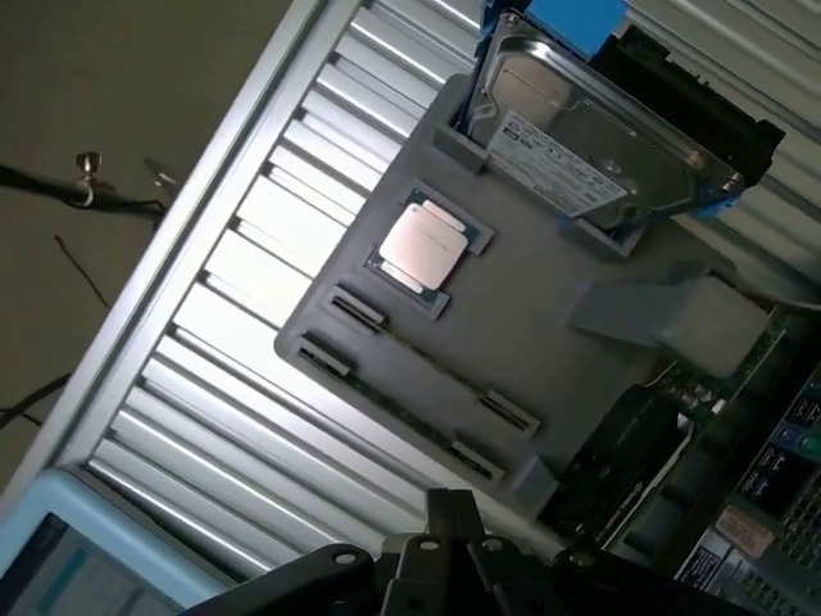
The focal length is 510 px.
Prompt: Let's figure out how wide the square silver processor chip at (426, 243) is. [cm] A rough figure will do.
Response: 4 cm.

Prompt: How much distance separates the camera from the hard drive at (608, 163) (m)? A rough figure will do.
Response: 0.20 m.

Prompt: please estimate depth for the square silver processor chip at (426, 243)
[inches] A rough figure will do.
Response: 12 in.

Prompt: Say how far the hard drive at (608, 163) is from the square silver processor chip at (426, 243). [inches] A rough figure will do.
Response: 5 in.

